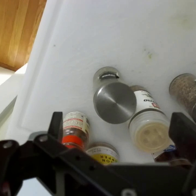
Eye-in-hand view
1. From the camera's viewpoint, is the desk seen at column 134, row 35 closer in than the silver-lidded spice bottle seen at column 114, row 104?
no
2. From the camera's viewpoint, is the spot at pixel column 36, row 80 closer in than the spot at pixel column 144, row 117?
no
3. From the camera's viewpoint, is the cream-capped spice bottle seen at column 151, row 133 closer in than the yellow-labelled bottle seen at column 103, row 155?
yes
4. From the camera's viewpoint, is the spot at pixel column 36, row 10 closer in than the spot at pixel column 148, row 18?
no
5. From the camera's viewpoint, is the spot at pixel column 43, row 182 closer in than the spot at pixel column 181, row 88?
yes
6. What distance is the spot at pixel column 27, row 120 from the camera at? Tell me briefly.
Close to 330 mm.
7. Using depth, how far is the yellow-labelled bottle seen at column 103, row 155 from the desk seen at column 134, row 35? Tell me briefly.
Around 182 mm, point to point.
